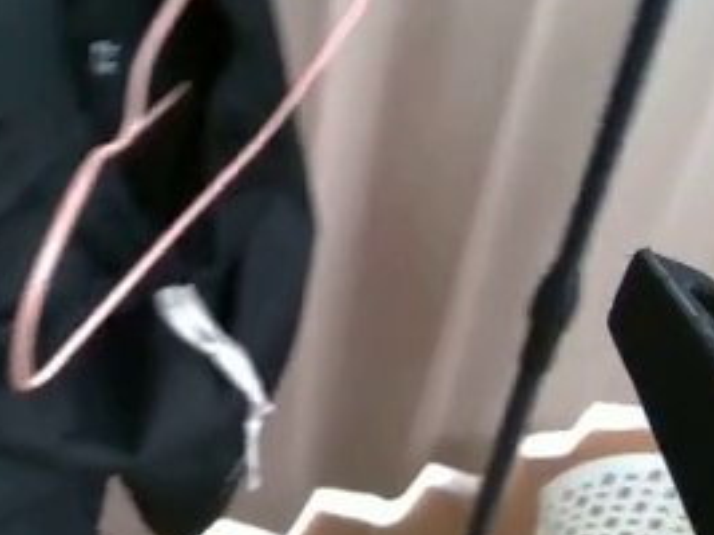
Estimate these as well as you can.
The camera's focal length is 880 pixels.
Measured from the camera, the surface at (78,258) is 43cm away.
Of the surface at (514,252) and the surface at (434,434), the more distant from the viewpoint is the surface at (434,434).
The Euclidean distance from the surface at (407,255) to the surface at (78,258) measures 82cm.
